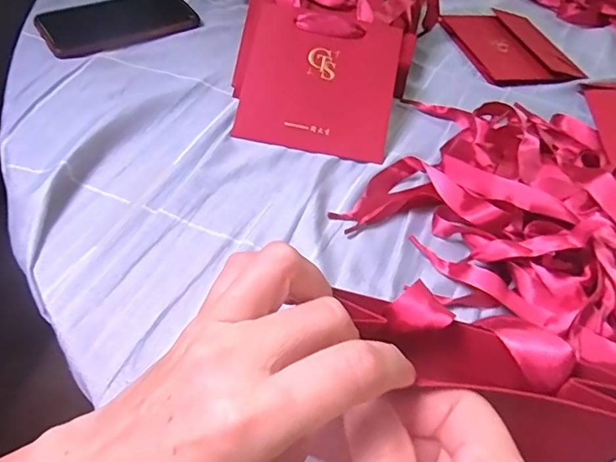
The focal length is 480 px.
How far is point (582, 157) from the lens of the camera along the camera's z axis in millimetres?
424

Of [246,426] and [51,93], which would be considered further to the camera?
[51,93]

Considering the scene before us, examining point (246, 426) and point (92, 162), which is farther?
point (92, 162)

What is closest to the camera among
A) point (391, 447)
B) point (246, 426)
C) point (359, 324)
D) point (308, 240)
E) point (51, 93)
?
point (246, 426)

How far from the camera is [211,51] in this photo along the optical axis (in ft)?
1.663

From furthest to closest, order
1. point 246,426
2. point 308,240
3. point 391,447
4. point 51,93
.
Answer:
point 51,93 > point 308,240 > point 391,447 > point 246,426

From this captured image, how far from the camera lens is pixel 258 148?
1.411 ft

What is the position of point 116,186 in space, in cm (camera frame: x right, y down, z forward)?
(-15.6, -3.6, 38.0)

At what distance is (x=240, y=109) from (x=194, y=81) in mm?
68

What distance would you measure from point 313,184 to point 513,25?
414 mm

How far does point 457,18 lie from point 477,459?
0.602m

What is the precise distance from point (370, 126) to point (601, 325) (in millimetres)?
237

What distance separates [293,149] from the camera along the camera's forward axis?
438mm

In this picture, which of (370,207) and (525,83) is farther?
(525,83)

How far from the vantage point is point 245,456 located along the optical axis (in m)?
0.135

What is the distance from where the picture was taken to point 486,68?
57.5cm

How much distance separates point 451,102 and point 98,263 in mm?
392

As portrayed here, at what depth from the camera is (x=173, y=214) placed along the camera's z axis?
0.369m

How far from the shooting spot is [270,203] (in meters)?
0.395

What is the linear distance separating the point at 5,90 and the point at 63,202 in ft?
0.536

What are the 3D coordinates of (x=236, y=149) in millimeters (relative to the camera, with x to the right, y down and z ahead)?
(-65, -73, 425)

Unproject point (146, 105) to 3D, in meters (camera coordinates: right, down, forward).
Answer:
(-0.151, -0.117, 0.436)

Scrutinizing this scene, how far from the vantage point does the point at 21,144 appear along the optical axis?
393 mm
